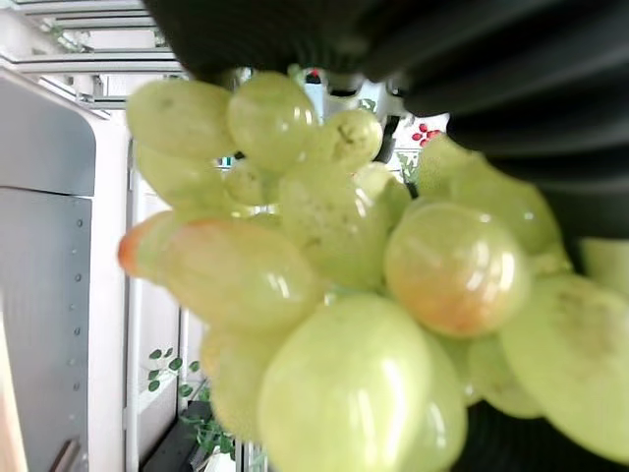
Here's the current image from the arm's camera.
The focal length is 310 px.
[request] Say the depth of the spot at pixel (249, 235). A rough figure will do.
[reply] 7 centimeters
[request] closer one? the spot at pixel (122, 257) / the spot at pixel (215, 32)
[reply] The spot at pixel (215, 32)
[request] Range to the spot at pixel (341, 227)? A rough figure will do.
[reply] 7 centimeters
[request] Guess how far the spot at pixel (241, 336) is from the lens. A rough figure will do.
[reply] 7 centimeters
